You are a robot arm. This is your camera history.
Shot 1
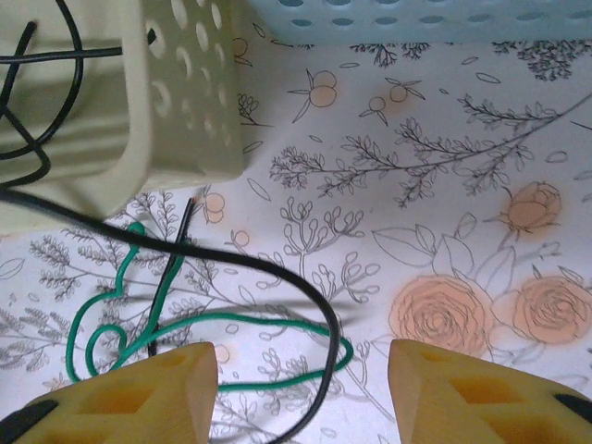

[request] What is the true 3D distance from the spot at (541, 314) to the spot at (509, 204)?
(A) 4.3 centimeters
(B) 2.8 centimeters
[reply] A
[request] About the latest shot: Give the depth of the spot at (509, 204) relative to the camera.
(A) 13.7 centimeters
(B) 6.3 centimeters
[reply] A
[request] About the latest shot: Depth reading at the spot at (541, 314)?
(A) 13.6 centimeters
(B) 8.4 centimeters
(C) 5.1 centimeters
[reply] A
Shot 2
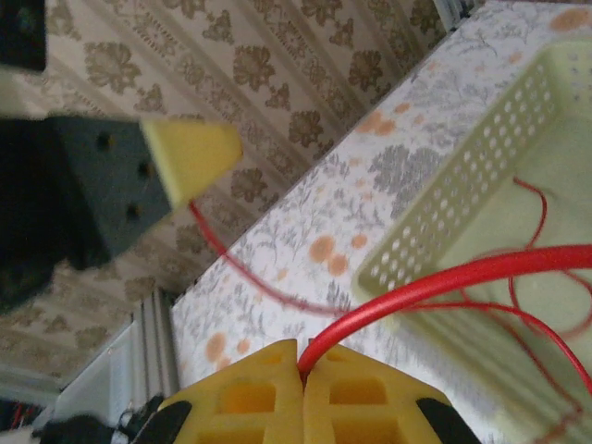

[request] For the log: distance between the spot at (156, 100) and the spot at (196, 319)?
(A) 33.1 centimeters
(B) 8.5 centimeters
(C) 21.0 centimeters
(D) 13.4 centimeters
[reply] A
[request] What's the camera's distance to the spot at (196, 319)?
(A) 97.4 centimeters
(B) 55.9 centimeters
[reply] B
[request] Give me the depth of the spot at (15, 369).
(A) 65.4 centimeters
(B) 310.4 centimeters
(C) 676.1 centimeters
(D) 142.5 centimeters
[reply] A
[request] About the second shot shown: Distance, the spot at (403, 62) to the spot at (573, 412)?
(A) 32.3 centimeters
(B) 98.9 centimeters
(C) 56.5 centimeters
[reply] C
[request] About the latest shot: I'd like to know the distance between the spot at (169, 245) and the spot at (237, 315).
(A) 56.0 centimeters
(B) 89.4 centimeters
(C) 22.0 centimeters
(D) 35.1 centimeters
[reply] C
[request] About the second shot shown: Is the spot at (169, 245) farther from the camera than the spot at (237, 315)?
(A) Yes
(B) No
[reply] A
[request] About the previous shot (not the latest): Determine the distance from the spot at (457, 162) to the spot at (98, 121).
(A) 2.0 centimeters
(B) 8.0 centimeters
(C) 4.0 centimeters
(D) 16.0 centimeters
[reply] D
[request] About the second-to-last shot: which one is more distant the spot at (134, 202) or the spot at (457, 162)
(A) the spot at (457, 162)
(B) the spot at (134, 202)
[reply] B
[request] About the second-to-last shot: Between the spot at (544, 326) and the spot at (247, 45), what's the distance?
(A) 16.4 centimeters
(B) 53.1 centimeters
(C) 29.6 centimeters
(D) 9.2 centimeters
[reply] A
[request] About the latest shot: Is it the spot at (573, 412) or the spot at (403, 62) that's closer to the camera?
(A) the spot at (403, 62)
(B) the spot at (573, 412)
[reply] B
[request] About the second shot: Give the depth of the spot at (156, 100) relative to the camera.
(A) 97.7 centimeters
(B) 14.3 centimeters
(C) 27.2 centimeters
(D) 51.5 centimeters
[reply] D
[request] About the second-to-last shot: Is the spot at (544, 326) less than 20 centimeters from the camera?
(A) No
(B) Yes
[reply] B
